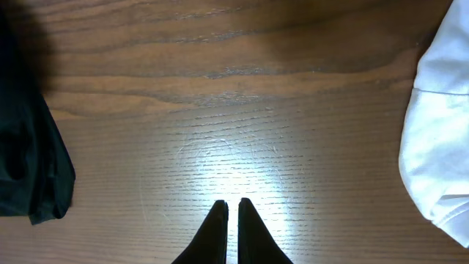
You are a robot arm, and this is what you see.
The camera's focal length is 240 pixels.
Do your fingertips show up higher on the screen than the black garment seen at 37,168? No.
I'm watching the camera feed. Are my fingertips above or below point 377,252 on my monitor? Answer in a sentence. In the picture, the fingertips are above point 377,252.
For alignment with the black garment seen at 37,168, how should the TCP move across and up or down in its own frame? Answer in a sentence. It's 7.3 inches left and 2.1 inches down in the gripper's frame.
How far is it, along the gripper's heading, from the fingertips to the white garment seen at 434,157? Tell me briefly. 2.4 inches forward.
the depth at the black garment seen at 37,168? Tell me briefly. 8.8 inches or so.
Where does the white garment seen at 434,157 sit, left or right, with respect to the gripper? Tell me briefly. Should be right.
